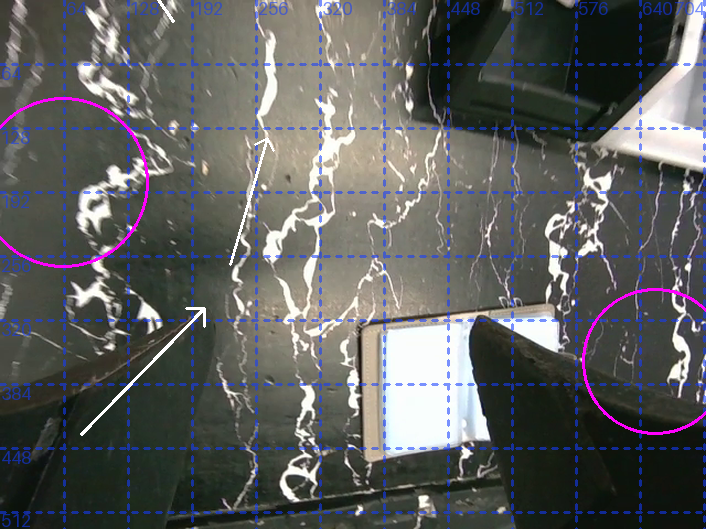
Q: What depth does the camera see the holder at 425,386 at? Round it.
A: Approximately 31 cm
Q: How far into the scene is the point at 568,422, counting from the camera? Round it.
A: Approximately 8 cm
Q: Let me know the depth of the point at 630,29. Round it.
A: Approximately 27 cm
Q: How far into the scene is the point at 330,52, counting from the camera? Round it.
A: Approximately 27 cm
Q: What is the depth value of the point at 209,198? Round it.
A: Approximately 27 cm
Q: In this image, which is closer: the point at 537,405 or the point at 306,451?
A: The point at 537,405
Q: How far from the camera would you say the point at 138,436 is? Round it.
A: Approximately 10 cm
